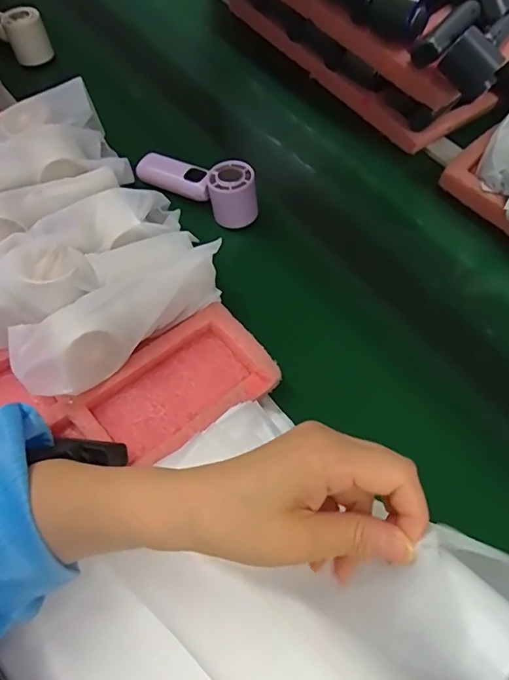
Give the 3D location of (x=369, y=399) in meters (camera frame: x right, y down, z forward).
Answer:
(0.138, 0.072, 0.564)

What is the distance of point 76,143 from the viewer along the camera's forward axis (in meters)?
0.51

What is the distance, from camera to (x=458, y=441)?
0.54m

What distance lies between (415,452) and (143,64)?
1148 mm

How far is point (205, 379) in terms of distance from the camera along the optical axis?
444mm

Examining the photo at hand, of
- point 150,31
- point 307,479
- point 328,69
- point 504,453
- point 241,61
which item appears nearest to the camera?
point 307,479

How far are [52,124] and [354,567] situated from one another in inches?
20.33

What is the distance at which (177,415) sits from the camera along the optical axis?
0.42 meters

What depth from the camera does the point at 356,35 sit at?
62.3 centimetres

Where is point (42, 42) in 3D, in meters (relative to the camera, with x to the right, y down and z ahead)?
(-0.314, -0.441, 0.698)

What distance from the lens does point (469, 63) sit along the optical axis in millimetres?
536

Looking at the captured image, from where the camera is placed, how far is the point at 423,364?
550 mm

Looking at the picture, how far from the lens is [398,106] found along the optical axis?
2.102ft

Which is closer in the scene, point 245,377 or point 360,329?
point 245,377

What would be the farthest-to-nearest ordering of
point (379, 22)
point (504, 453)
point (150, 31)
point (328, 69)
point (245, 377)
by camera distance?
point (150, 31), point (328, 69), point (379, 22), point (504, 453), point (245, 377)

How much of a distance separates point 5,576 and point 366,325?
42.9cm

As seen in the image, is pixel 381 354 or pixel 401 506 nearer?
pixel 401 506

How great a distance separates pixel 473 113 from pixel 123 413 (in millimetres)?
626

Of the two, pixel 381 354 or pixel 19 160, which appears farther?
pixel 381 354

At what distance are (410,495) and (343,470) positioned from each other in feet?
0.11

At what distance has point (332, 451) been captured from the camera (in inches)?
8.89

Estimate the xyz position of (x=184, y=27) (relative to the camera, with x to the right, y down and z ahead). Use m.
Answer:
(-0.181, -0.810, 1.219)

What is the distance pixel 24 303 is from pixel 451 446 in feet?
1.55
